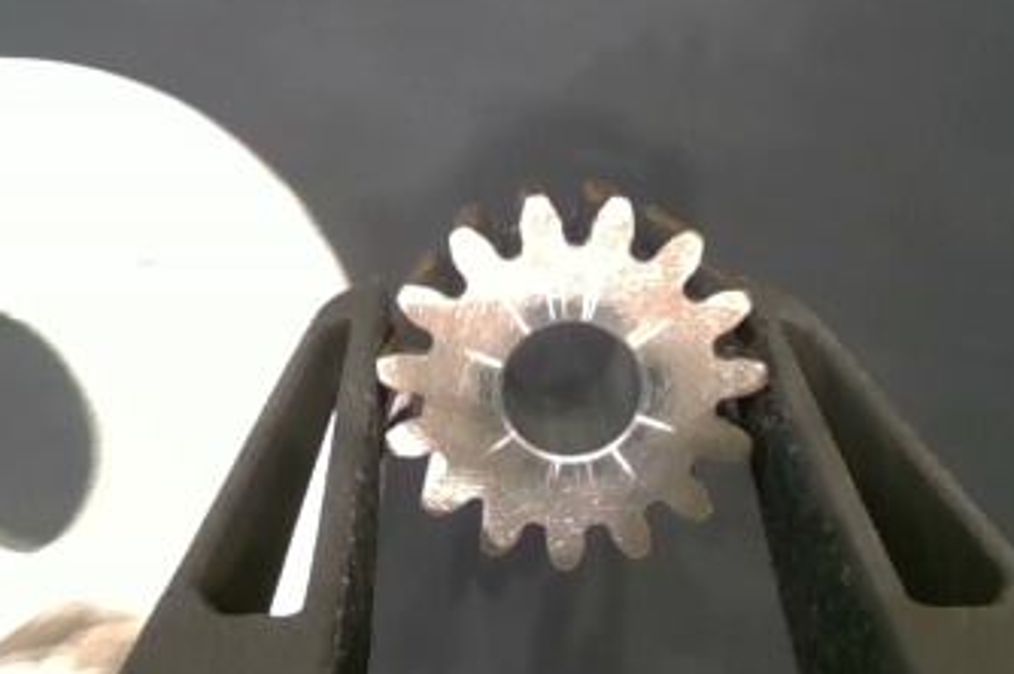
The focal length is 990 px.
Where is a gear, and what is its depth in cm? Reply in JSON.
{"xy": [557, 481], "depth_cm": 10.7}
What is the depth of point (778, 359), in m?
0.10
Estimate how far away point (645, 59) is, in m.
0.18
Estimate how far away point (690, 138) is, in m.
0.18
